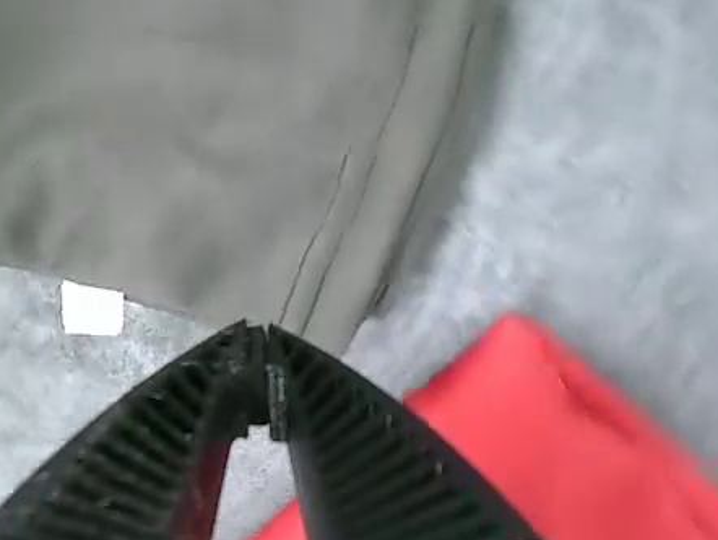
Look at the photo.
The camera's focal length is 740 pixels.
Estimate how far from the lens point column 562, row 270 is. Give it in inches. 8.5in
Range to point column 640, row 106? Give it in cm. 19.3cm
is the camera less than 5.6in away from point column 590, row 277 no
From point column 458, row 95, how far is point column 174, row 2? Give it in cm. 7.5cm
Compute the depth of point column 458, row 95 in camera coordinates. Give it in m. 0.190m
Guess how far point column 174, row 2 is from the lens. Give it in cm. 17.7cm
